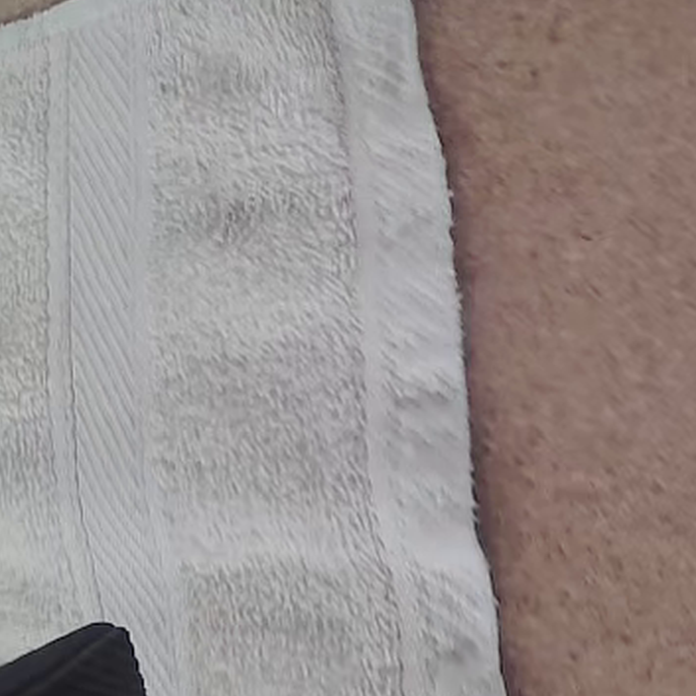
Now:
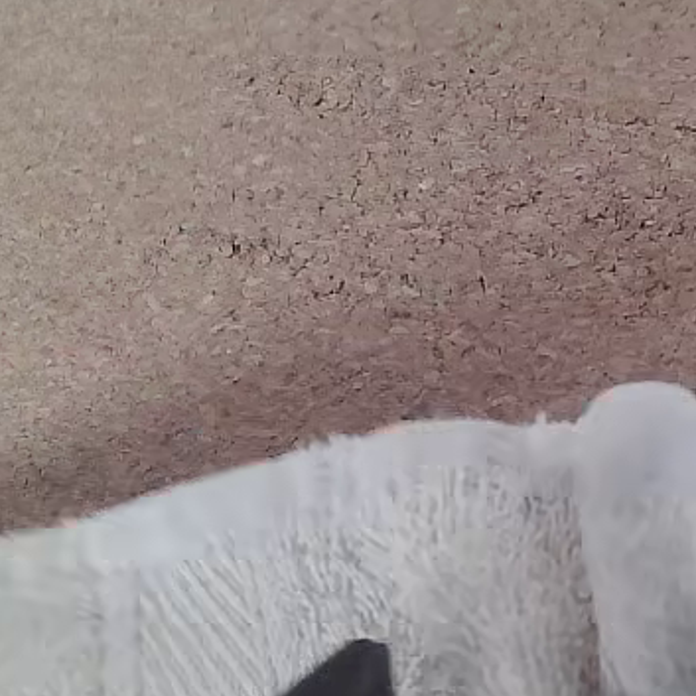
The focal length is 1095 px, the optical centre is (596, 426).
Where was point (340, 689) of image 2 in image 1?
on the gripper
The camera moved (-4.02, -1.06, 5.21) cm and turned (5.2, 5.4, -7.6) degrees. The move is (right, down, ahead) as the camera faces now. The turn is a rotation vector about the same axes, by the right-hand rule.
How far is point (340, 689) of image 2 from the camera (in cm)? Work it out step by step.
Same point in image 1: it moves with the camera, so can't triangulate
Depth ≈ 9.4 cm
